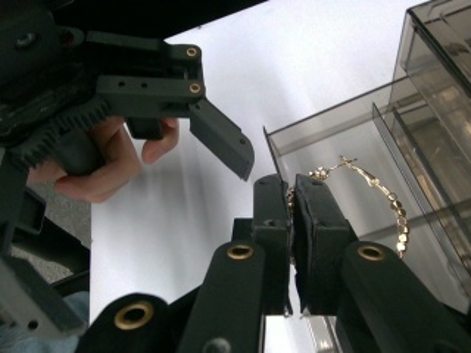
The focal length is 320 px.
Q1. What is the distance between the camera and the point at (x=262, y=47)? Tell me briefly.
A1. The depth of the point at (x=262, y=47) is 309 millimeters.

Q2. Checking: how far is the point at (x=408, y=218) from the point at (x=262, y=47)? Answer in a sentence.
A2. The direct distance between the point at (x=408, y=218) and the point at (x=262, y=47) works out to 206 millimeters.

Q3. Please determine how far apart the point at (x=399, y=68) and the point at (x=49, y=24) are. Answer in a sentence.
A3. A string stretched from the point at (x=399, y=68) to the point at (x=49, y=24) would measure 174 millimeters.

